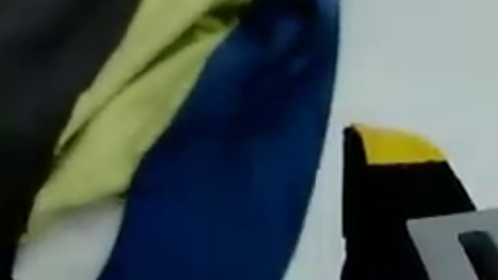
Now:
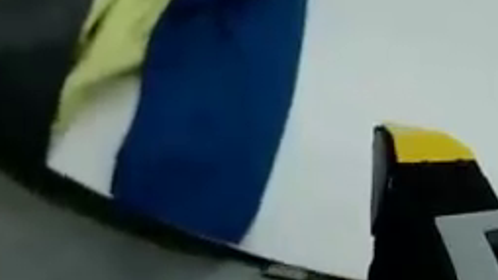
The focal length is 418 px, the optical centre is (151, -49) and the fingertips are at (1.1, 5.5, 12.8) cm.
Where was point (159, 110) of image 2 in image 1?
[144, 244]
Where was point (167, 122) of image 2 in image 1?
[151, 262]
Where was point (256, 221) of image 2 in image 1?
out of view
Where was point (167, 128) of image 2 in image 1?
[151, 268]
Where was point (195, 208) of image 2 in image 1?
out of view
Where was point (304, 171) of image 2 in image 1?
out of view
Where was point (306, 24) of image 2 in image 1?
[322, 155]
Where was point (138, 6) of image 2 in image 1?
[130, 118]
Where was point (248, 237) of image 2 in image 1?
out of view
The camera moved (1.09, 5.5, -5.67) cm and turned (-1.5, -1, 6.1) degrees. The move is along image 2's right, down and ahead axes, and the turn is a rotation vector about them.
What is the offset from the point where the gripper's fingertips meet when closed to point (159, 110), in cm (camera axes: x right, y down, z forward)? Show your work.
Same point in image 1: (144, 244)
Lens distortion: too large to triangulate
Estimated depth ≈ 24.6 cm
Right of the camera ≈ 0.5 cm
Down from the camera ≈ 9.9 cm
Offset = (right, down, depth) − fingertips = (0.5, 9.9, 24.6) − (1.1, 5.5, 12.8) = (-0.6, 4.4, 11.8) cm
Between the fingers? no
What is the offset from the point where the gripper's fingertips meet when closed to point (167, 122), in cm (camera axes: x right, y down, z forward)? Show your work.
Same point in image 1: (151, 262)
Lens distortion: too large to triangulate
Estimated depth ≈ 23.8 cm
Right of the camera ≈ 0.9 cm
Down from the camera ≈ 10.4 cm
Offset = (right, down, depth) − fingertips = (0.9, 10.4, 23.8) − (1.1, 5.5, 12.8) = (-0.2, 4.9, 11.0) cm
Between the fingers? no
